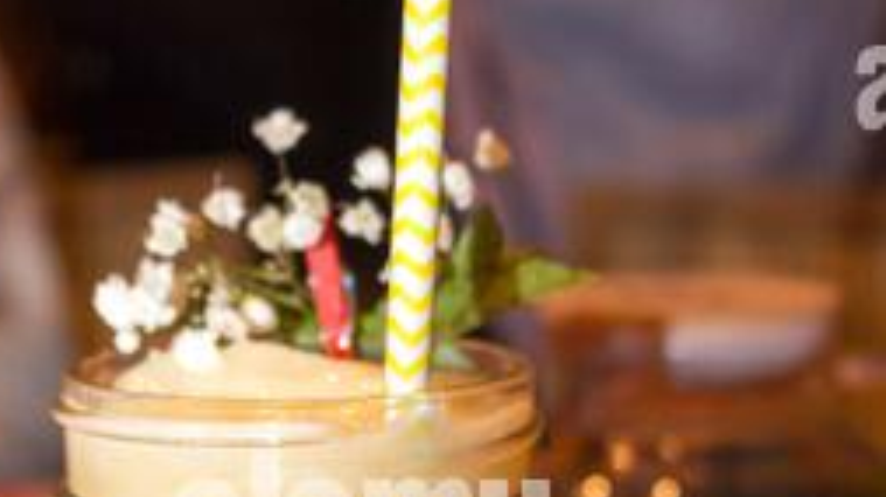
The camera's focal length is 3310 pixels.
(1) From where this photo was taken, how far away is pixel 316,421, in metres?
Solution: 0.452
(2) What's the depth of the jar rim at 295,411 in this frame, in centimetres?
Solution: 45.4
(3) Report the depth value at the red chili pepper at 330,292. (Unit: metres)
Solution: 0.483
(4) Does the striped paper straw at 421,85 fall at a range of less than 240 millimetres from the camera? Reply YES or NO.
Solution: NO
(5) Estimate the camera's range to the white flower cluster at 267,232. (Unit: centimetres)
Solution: 48.4
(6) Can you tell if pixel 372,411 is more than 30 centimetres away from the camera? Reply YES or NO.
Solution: YES
